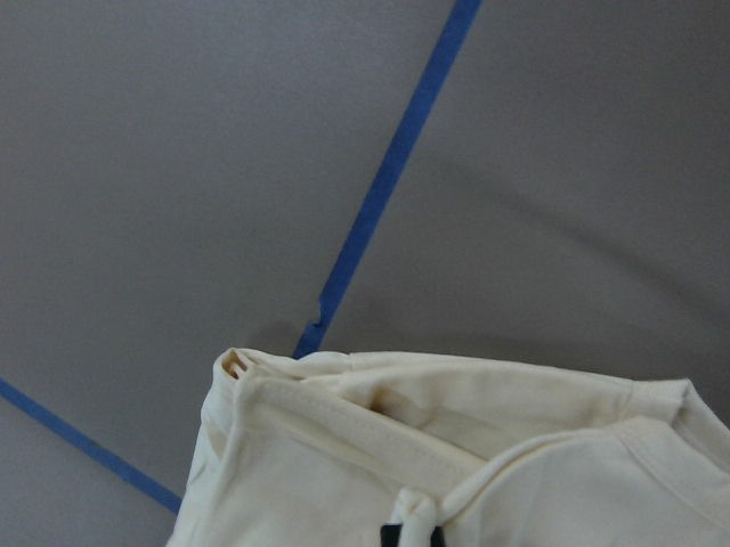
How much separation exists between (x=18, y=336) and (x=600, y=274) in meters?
0.306

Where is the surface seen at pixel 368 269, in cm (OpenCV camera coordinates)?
(0.1, -0.1, 23.7)

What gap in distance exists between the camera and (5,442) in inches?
12.20

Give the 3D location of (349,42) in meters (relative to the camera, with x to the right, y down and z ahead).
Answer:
(-0.007, -0.101, 0.232)

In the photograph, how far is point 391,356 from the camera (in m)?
0.228

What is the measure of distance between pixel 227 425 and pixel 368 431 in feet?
0.214

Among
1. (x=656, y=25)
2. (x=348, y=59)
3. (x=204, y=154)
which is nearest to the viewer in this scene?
(x=656, y=25)

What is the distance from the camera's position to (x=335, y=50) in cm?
23.4

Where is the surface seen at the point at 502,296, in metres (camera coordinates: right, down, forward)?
(0.058, 0.011, 0.224)

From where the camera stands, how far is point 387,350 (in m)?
0.239

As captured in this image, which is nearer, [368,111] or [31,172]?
[368,111]

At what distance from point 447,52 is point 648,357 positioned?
150mm

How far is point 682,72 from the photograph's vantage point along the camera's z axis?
0.200 m

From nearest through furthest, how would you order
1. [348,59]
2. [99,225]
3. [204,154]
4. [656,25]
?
[656,25] < [348,59] < [204,154] < [99,225]

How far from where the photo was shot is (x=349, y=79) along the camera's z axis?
0.233 meters

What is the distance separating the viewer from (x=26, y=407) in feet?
0.991

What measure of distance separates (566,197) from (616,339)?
61 millimetres

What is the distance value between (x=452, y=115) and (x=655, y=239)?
96 millimetres

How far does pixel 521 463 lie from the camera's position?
0.189 metres

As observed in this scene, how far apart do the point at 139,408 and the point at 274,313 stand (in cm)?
9.7

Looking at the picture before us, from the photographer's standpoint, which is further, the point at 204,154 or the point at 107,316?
the point at 107,316

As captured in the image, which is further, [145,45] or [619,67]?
[145,45]

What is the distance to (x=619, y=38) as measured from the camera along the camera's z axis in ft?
0.672
